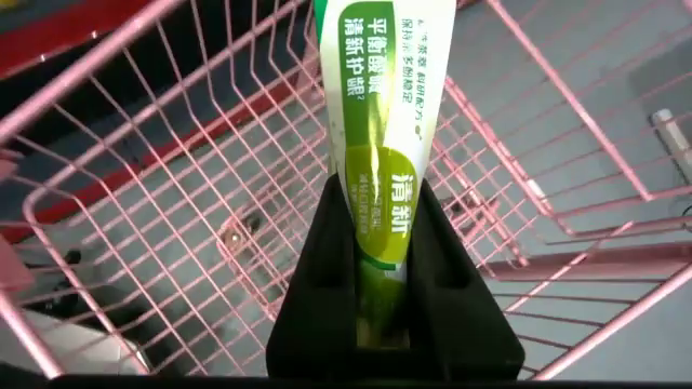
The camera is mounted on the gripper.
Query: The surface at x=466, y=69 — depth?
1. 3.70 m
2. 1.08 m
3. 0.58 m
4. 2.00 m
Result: 2
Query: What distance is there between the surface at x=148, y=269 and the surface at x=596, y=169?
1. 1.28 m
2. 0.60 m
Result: 1
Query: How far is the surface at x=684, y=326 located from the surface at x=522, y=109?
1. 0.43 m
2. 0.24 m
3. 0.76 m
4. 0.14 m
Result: 3
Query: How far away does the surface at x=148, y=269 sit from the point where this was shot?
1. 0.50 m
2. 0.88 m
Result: 2
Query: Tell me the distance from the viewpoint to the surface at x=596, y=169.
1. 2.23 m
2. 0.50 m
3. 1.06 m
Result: 3
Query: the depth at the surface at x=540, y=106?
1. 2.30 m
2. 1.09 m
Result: 2
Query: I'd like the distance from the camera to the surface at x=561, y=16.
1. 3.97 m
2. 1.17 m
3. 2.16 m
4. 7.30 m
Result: 2
